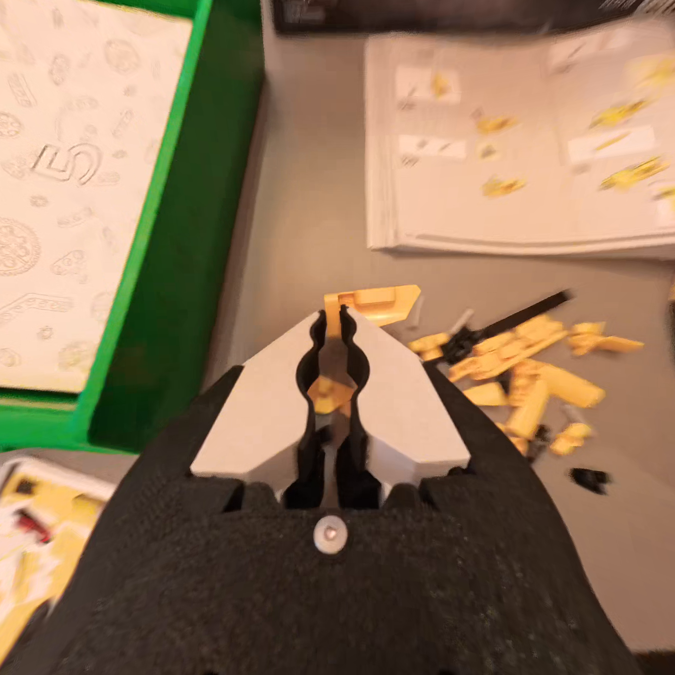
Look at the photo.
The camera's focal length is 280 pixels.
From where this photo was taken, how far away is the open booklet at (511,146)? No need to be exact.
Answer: approximately 22 cm
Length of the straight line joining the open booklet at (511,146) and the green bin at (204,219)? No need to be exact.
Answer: approximately 24 cm
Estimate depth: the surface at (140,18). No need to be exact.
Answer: approximately 17 cm
